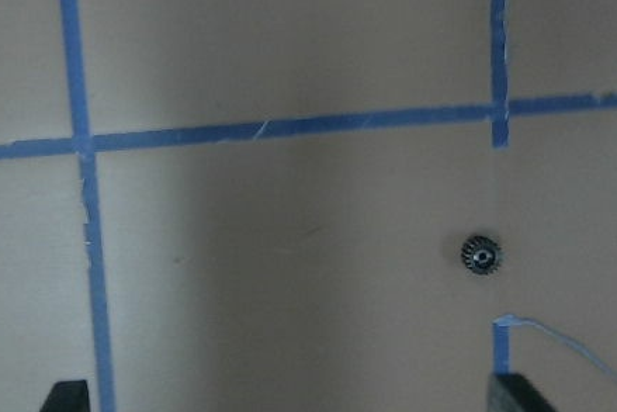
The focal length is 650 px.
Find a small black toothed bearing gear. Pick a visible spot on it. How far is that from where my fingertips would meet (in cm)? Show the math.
Where the fingertips would meet: pixel (283, 392), depth ≈ 16.0 cm
Small black toothed bearing gear: pixel (479, 253), depth ≈ 38.6 cm
Ahead = object depth - fingertip depth = 38.6 - 16.0 = 22.6 cm
Right of the fingertips ≈ 13.4 cm
Down from the fingertips ≈ -0.1 cm
Total distance = sqrt(ahead^2 + right^2 + down^2) = sqrt(22.6^2 + 13.4^2 + (-0.1)^2) = 26.3 cm
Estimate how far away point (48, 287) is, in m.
0.390
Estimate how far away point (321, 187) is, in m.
0.384
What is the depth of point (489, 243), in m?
0.381
